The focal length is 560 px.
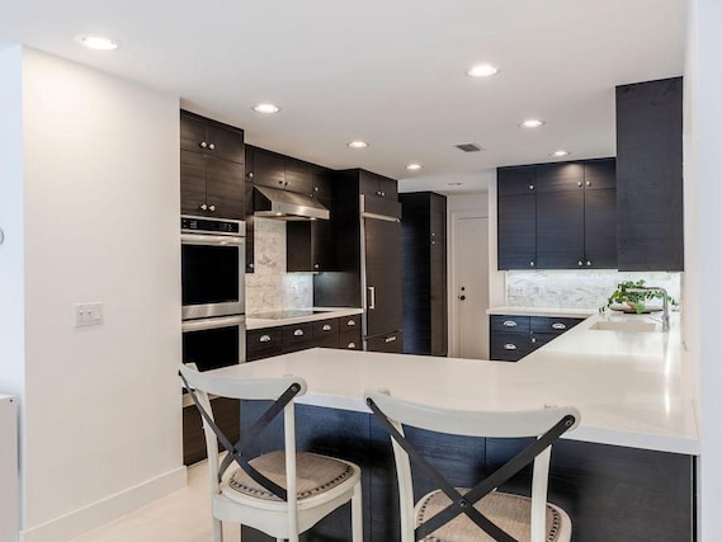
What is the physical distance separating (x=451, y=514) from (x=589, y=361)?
4.83ft

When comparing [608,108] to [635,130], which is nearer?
[635,130]

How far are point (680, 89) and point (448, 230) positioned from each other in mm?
5282

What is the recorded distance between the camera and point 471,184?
7.08 metres

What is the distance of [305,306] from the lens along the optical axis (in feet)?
19.0

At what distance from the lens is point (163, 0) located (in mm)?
2136

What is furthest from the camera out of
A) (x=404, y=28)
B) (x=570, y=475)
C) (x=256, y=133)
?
(x=256, y=133)

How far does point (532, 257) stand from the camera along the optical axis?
5.83 metres

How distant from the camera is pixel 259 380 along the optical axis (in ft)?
5.39

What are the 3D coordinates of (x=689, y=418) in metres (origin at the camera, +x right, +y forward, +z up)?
(0.94, 1.57, -0.42)

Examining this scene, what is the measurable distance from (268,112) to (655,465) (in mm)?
3016

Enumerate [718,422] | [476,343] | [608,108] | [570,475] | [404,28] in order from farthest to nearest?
[476,343]
[608,108]
[404,28]
[570,475]
[718,422]

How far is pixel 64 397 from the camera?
2.75 m

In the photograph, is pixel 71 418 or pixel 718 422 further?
pixel 71 418

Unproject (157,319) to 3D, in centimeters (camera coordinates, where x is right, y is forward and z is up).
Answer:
(-118, 325, -28)

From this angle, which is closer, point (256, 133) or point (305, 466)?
point (305, 466)

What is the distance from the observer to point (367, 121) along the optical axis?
13.0 feet

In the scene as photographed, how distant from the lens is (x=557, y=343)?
126 inches

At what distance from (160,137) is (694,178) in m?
2.78

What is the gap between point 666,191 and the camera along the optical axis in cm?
289

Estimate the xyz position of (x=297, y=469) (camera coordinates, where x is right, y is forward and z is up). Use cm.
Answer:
(-21, 188, -67)

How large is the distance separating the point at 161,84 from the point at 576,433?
277cm

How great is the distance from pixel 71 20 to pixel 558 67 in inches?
90.4
